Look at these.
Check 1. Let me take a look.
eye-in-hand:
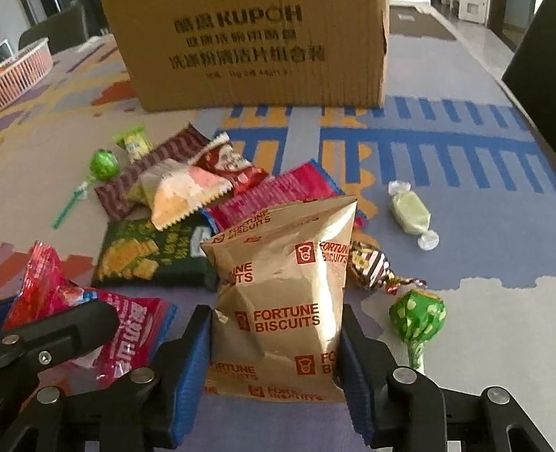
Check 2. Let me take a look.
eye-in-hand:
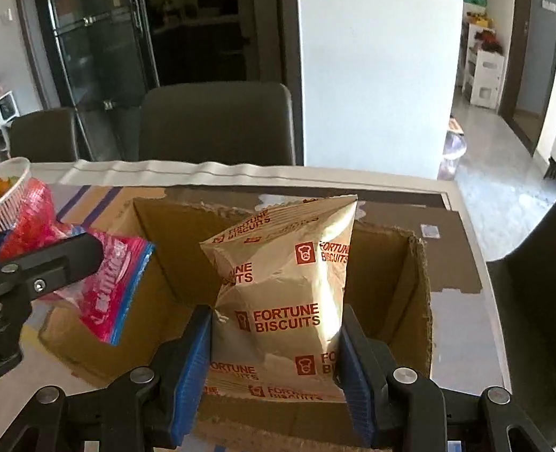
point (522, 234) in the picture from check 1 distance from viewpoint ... 0.165 meters.
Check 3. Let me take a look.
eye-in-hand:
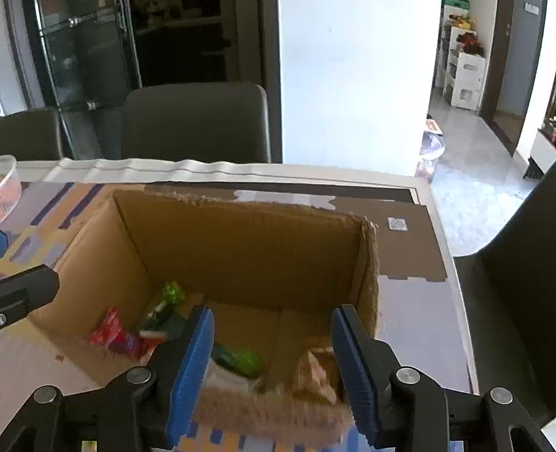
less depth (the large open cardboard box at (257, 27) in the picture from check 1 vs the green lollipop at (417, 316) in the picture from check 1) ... The green lollipop.
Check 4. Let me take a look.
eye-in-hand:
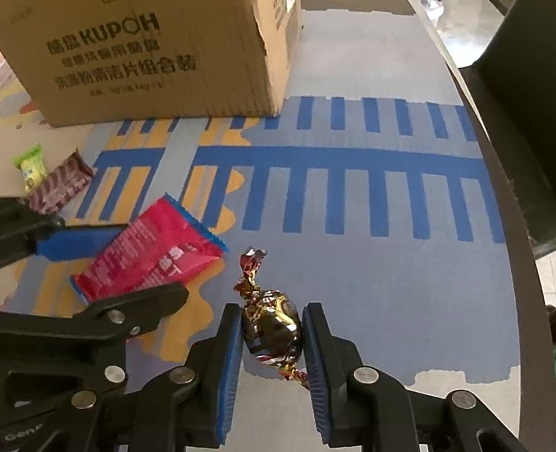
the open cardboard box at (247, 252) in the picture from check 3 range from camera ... 0.291 meters.
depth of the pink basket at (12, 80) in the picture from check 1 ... 0.458 meters.
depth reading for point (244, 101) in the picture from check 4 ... 0.210 meters.
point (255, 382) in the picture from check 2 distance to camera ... 0.106 meters.
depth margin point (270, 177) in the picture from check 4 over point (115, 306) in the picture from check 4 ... 0.078 meters.
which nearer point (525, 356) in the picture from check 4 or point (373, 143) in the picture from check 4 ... Point (525, 356) in the picture from check 4.
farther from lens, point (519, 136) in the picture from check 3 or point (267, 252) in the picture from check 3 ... Point (519, 136) in the picture from check 3.
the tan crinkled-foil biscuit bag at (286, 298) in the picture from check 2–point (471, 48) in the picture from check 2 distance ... 3.727 meters.
